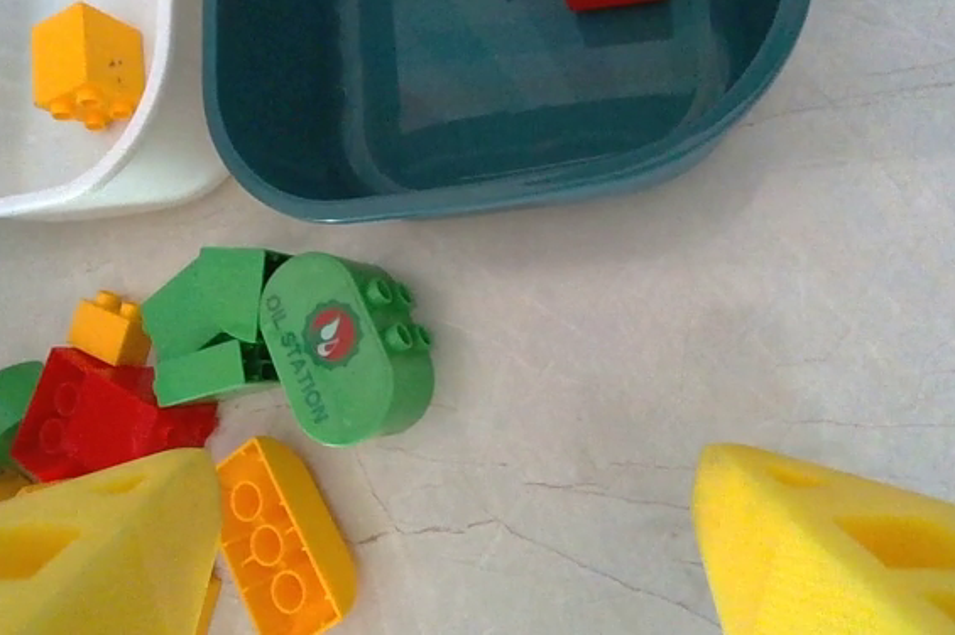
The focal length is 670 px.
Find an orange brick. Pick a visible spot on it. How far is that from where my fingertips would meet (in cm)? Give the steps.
Where the fingertips would meet: pixel (454, 482), depth ≈ 9.3 cm
Orange brick: pixel (283, 542), depth ≈ 21.4 cm
Forward = object depth − fingertip depth = 21.4 − 9.3 = 12.1 cm
Right of the fingertips ≈ -5.3 cm
Down from the fingertips ≈ 6.6 cm
Total distance = √(forward² + right² + down²) = √(12.1² + (-5.3)² + 6.6²) = 14.8 cm
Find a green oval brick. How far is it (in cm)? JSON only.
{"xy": [342, 348], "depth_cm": 20.7}
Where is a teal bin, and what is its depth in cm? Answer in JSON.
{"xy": [502, 186], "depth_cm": 15.8}
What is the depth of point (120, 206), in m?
0.262
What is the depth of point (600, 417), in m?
0.204
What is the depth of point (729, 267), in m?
0.197
